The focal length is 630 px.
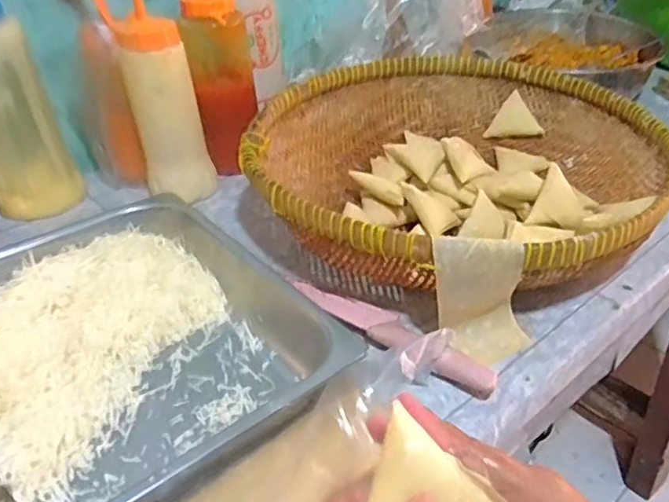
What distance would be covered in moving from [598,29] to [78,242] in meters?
0.863

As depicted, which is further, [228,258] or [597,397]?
[597,397]

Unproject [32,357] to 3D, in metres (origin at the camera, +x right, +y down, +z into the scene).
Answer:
(-0.223, 0.081, 0.508)

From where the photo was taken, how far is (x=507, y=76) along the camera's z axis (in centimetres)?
81.1

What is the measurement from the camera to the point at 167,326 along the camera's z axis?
0.567 meters

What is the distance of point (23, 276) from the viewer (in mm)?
563

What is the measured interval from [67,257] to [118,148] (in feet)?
0.770

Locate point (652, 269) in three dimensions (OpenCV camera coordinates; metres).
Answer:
(0.326, 0.019, 0.602)

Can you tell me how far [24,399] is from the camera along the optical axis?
1.627 ft

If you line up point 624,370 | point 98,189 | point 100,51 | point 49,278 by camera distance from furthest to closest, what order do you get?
1. point 624,370
2. point 98,189
3. point 100,51
4. point 49,278

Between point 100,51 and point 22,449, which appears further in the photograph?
point 100,51

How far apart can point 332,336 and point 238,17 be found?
1.426 ft

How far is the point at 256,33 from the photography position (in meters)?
0.825

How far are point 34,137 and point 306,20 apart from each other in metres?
0.426

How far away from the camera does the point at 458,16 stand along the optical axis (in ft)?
2.728

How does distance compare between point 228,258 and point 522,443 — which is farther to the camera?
point 228,258

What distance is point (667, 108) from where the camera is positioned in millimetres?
935

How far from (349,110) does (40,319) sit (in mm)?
445

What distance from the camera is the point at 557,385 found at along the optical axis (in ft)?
1.649

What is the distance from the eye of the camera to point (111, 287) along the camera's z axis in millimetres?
579

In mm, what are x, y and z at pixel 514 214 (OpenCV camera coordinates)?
(195, -40, 654)

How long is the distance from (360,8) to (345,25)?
37mm

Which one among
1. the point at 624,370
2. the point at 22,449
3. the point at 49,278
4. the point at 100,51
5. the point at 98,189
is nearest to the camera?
the point at 22,449
